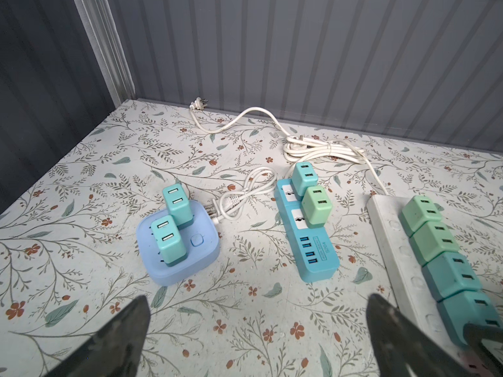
If the image is turned a quarter turn clockwise, does the light blue cube socket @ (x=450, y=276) end up lower or higher than the plug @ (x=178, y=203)?
Lower

Turn this photo upside down. Is the light blue cube socket then to the right or left of the gripper?
Left

Which sideways direction, right or left, would not bring the gripper nearer to the plug as the camera sees it?
Right

If the image were rotated a full 360 degrees, which side would the white power strip be on, right or left?
Right

